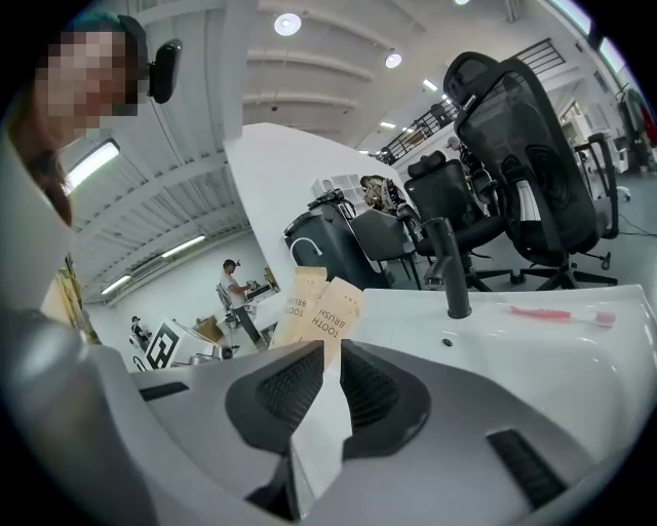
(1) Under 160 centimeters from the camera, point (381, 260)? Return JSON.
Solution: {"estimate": true}
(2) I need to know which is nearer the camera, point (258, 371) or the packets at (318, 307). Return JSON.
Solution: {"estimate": "point (258, 371)"}
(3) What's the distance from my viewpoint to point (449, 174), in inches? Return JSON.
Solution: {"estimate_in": 36.9}
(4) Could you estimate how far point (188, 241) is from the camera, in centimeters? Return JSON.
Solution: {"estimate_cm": 300.3}
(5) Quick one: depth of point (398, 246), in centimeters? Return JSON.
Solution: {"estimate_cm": 103.6}
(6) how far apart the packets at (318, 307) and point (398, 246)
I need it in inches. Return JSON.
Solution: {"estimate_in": 40.3}
